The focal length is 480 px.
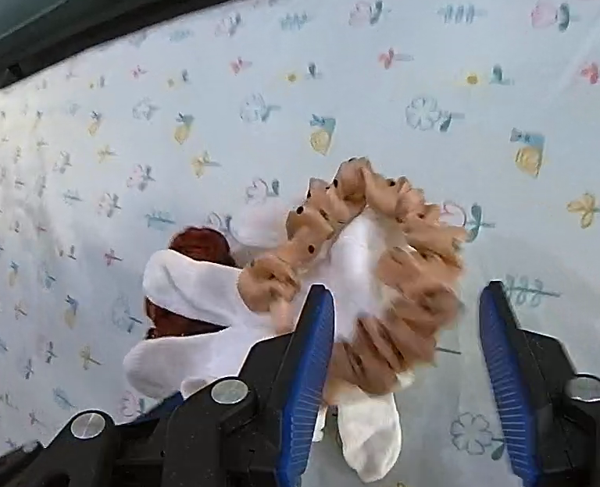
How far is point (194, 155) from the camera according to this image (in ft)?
0.883

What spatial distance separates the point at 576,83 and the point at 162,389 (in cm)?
20.9

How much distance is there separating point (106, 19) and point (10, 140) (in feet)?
1.859

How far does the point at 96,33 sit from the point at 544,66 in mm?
983

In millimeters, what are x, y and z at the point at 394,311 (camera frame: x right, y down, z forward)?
(25, 18, 129)

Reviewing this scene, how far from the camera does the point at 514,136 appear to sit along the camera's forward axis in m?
0.182

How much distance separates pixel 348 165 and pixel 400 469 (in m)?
0.118

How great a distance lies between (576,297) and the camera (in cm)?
15.6

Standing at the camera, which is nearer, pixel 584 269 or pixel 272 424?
pixel 272 424

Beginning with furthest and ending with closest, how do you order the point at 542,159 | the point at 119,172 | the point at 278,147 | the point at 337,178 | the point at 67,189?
1. the point at 67,189
2. the point at 119,172
3. the point at 278,147
4. the point at 542,159
5. the point at 337,178

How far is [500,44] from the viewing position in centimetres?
19.5

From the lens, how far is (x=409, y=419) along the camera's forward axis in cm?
17.6

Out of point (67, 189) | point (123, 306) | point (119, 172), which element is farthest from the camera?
point (67, 189)

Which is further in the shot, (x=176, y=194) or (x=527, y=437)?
(x=176, y=194)

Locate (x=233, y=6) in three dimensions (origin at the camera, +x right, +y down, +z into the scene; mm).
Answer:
(-50, -153, 293)

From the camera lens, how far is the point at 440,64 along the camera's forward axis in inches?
8.16

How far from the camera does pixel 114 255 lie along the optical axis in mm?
280

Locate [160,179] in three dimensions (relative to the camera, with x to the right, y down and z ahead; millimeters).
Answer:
(-83, -35, 277)

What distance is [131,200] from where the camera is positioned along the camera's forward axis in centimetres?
28.5

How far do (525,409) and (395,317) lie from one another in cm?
5.5

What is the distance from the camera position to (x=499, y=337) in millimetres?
99

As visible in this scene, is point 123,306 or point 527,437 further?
point 123,306

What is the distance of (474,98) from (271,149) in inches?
4.06
